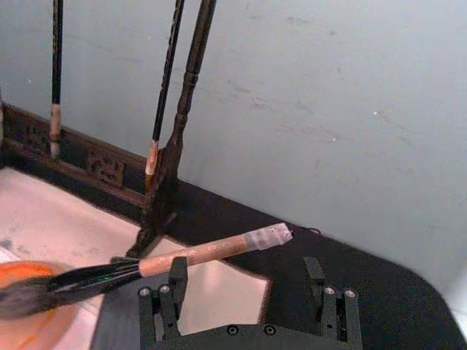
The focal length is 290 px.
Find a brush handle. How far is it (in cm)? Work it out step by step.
Position in the image: (263, 238)
Edges: (139, 271), (290, 231)
Size in the image = sqrt((290 - 139)^2 + (271 - 231)^2) = 156 px
Real size ≈ 11.4 cm
Depth = focal length * real size / size in the image = 290 * 11.4 / 156 = 21.2 cm
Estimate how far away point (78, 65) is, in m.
0.49
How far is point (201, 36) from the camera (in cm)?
24.6
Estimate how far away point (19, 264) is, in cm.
25.9
